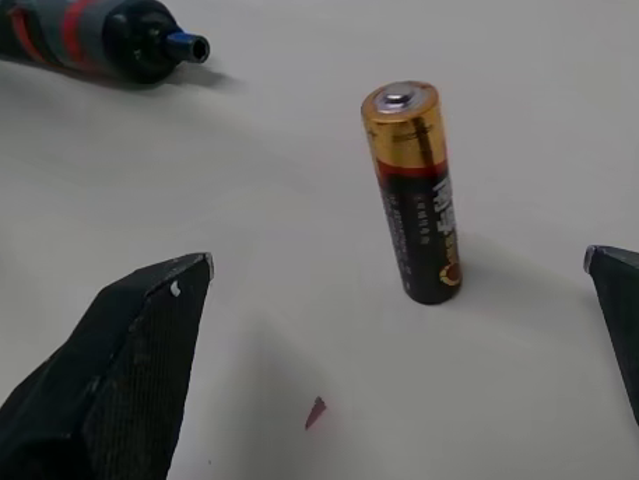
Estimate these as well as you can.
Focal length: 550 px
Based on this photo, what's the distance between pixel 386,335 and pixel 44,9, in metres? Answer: about 0.215 m
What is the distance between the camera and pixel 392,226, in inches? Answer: about 4.3 in
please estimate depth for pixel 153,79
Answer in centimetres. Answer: about 22.9 cm
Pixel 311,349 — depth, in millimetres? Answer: about 124 mm
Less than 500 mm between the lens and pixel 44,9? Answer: yes
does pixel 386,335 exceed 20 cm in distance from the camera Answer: no
